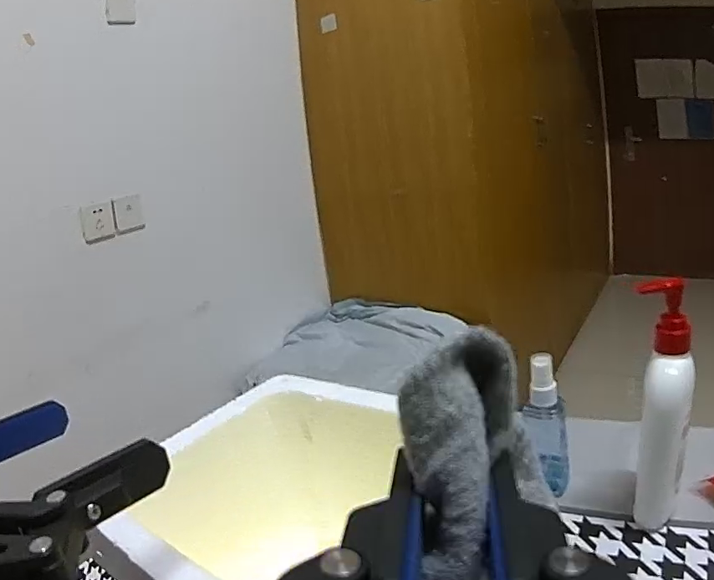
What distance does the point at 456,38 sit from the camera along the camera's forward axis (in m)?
1.312

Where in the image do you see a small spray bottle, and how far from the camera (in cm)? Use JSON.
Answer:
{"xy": [545, 424], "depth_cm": 39.5}

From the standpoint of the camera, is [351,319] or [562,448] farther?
[351,319]

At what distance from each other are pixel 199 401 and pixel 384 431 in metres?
1.185

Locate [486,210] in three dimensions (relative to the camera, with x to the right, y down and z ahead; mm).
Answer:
(374, -239, 1465)

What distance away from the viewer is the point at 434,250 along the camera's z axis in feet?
5.079

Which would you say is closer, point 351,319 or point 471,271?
point 471,271

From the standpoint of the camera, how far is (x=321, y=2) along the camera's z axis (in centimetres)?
152.1

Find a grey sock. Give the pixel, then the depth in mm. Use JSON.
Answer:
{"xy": [464, 432], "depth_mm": 92}

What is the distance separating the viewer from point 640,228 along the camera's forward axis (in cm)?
338.3

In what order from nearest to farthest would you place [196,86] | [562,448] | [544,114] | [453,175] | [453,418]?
[453,418]
[562,448]
[196,86]
[453,175]
[544,114]

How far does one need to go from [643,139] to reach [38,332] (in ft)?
12.227

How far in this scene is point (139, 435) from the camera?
1192 millimetres

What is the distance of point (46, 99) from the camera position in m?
0.953

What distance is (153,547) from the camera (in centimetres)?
19.0

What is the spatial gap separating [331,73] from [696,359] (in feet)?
6.724

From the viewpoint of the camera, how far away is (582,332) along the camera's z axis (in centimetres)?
263.1

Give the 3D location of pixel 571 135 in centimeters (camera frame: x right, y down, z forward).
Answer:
(107.3, -81.9, 239.8)

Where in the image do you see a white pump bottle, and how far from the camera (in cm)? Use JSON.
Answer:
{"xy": [665, 424], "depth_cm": 30.3}

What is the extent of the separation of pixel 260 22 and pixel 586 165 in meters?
2.110
